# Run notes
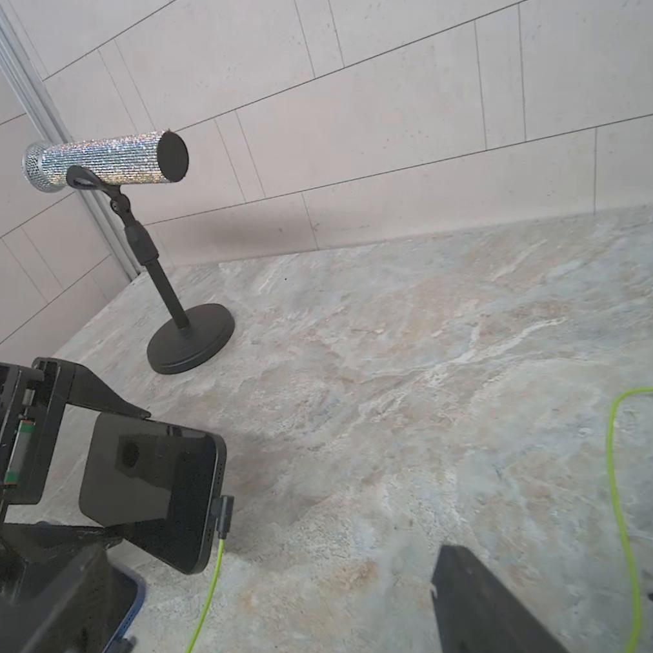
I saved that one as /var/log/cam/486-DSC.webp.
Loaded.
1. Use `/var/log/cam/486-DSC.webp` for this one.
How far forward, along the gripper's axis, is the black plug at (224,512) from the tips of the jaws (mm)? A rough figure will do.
101
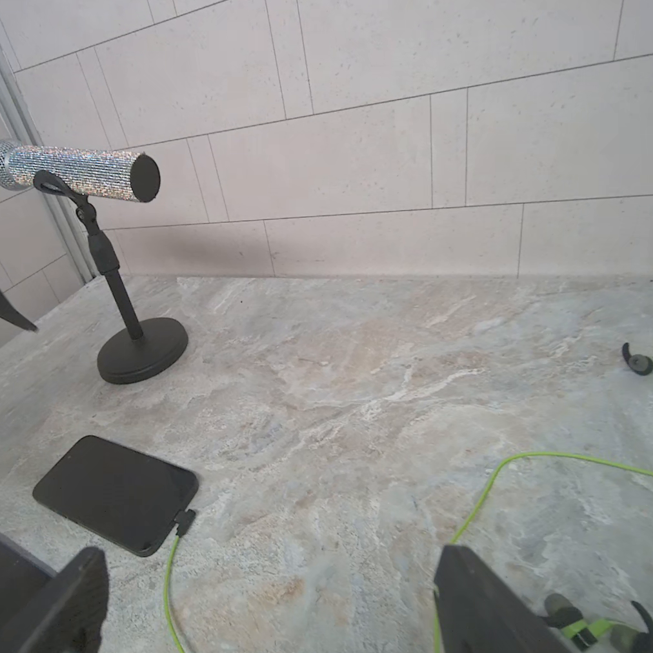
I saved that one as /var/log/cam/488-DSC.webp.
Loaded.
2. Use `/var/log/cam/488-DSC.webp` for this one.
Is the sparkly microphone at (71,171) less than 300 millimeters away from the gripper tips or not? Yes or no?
no
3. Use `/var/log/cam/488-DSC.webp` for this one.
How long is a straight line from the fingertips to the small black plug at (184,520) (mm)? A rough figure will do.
272
